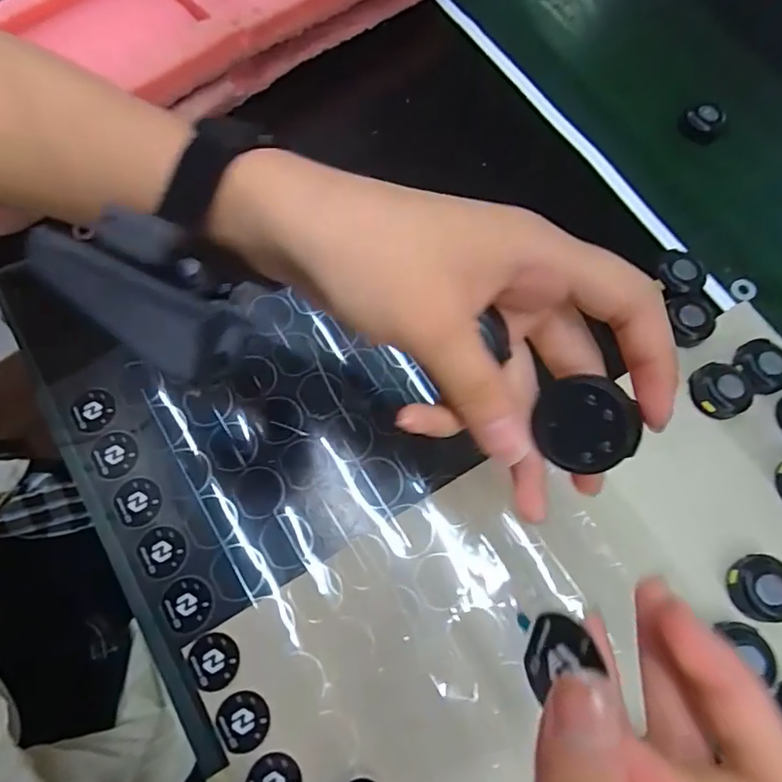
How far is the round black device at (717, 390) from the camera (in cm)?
29.2
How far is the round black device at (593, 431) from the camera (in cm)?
16.2
